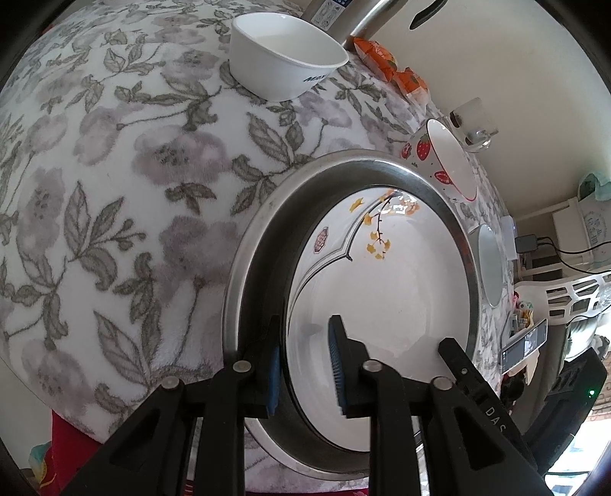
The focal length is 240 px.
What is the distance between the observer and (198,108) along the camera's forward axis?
155 millimetres

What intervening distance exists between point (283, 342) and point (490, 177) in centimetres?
73.1

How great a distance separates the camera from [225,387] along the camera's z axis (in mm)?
65

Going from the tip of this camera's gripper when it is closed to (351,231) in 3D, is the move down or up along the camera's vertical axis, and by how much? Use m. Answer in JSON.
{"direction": "up", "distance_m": 0.055}

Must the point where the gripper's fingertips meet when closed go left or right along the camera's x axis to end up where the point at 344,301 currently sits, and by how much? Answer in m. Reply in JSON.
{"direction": "right", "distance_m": 0.026}

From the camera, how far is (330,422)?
0.119 m

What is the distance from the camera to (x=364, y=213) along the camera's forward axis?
150 mm

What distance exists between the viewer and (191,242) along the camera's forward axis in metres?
0.143

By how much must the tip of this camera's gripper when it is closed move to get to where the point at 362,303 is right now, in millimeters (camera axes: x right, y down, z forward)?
(40, -7, 23)

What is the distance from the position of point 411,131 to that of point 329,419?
374 millimetres

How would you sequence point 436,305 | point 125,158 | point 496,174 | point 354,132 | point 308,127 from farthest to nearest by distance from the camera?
point 496,174 > point 354,132 > point 308,127 > point 436,305 > point 125,158

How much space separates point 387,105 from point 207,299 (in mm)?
346

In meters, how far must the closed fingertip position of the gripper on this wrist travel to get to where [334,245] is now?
0.051

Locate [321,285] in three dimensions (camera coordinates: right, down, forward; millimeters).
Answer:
(10, 14, 141)

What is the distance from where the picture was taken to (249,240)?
10.0 centimetres

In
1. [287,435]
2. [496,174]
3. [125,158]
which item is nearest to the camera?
[287,435]

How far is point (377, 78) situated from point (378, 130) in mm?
148

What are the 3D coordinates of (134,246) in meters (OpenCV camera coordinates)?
(-0.112, -0.011, 0.124)

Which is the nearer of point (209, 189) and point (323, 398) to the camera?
point (323, 398)

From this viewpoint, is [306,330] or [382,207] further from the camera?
[382,207]

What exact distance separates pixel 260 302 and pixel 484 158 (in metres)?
0.691

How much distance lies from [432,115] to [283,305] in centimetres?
49.2

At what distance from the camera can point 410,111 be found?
11.73 inches

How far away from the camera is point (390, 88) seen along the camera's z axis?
29.5 centimetres

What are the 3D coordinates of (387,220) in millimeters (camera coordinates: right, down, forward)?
(61, -31, 163)

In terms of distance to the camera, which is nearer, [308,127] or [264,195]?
[264,195]

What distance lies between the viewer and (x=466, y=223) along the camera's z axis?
317 millimetres
